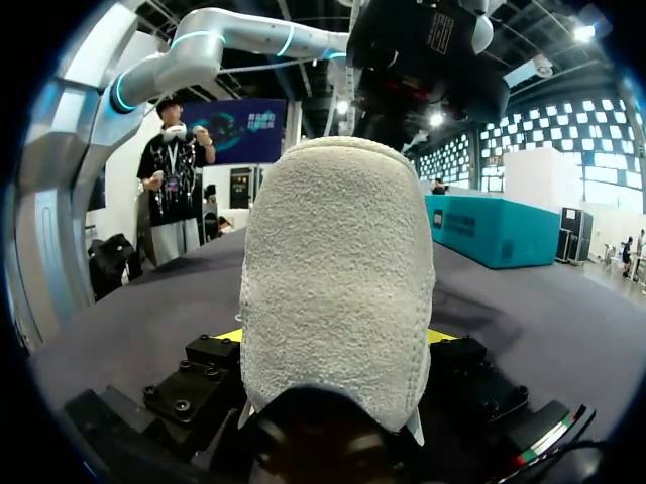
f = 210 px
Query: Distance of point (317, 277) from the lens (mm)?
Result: Roughly 60 millimeters.
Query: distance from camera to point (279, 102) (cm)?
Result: The camera is 152.0 centimeters from point (279, 102).
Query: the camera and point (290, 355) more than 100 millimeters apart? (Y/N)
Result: N
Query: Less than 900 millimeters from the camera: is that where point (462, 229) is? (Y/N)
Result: Y
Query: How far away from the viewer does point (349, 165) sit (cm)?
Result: That's 6.8 centimeters.
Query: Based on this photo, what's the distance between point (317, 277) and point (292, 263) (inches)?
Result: roughly 0.4 inches
